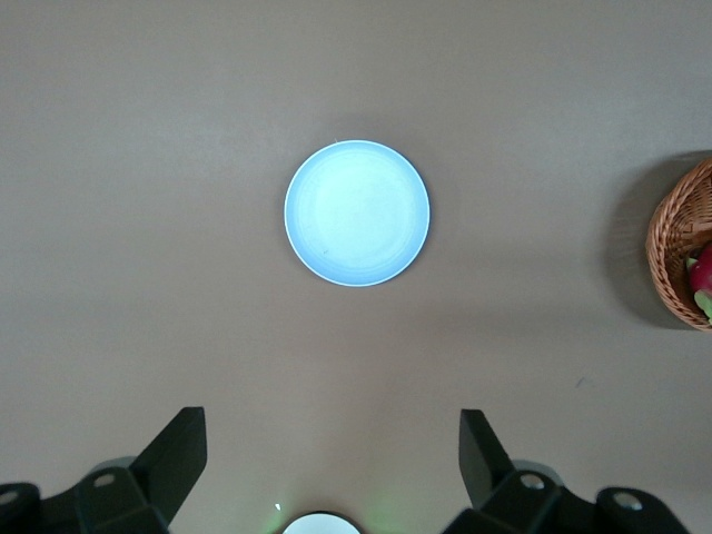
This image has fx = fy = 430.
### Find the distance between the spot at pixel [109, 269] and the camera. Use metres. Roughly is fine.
0.64 m

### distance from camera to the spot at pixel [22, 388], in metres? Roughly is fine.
0.69 m

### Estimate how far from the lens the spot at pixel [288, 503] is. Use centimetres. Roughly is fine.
71 cm

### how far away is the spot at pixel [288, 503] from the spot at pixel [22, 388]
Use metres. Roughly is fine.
0.47 m

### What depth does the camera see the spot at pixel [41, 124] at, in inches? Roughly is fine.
24 in

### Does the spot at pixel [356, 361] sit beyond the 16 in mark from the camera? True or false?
true

